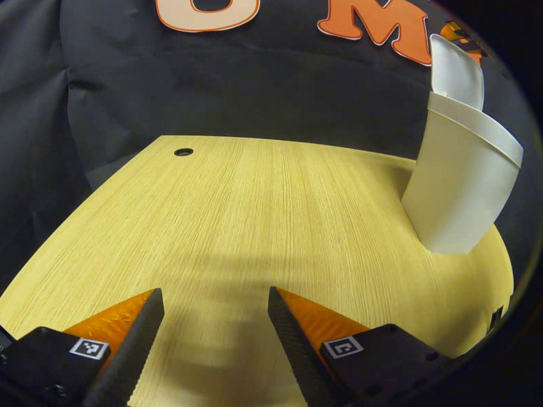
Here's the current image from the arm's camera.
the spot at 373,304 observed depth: 0.239 metres
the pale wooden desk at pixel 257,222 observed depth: 0.348 metres
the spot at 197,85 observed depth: 0.487 metres
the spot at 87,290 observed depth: 0.188 metres
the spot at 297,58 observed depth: 0.438 metres
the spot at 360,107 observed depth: 0.532 metres
